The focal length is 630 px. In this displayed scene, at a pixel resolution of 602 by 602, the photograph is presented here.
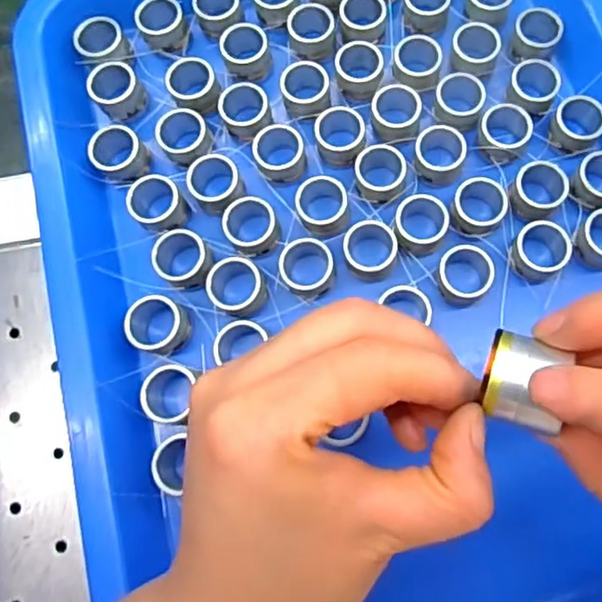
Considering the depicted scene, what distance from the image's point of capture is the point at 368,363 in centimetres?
16.5

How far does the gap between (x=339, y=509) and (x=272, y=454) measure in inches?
0.98

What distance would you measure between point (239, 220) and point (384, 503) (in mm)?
185

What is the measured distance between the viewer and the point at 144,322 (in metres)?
0.316

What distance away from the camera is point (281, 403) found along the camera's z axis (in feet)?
0.536

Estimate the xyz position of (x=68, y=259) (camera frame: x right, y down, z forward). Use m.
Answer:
(-0.102, -0.022, 0.296)

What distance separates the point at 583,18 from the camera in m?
0.300

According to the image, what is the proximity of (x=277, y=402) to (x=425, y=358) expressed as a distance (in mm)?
42

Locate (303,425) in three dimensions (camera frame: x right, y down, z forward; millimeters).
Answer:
(2, 29, 160)

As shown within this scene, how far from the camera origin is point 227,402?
167 mm

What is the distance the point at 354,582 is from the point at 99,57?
11.01 inches

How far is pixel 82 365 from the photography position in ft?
0.937

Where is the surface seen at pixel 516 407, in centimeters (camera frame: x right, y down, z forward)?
(6.0, 2.8, 17.4)

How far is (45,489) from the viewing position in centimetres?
31.4

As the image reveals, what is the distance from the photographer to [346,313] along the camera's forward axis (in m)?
0.180

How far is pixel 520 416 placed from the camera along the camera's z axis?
0.175 meters
